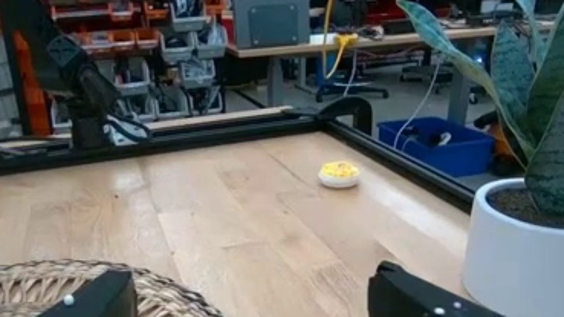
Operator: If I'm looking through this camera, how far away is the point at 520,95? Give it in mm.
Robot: 355 mm
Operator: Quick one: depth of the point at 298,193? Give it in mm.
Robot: 588 mm
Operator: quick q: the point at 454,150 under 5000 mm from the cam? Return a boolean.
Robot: true
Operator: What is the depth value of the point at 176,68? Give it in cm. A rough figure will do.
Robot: 234 cm
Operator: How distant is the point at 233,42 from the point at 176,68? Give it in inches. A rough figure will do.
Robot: 12 in
